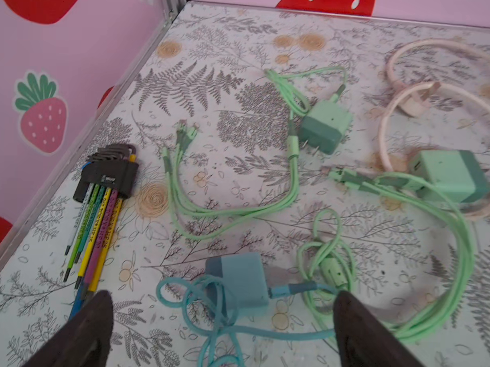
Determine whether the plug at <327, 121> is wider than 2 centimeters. Yes
